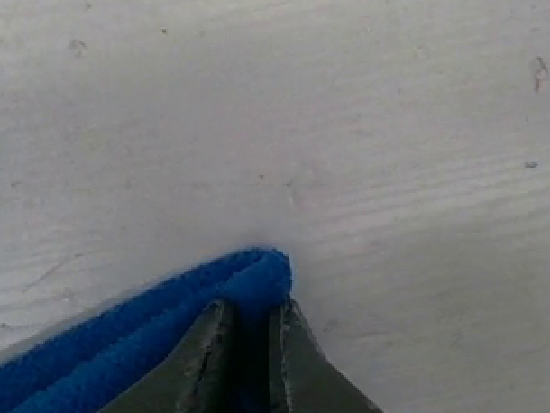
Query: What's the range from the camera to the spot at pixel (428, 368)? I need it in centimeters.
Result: roughly 16.2 centimeters
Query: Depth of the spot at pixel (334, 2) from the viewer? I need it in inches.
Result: roughly 5.6 inches
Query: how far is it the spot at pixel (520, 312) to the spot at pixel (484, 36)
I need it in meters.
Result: roughly 0.063 meters
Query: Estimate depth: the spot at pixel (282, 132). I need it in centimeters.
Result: roughly 14.8 centimeters
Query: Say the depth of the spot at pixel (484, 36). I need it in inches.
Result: roughly 5.8 inches
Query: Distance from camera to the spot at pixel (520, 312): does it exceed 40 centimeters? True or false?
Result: false
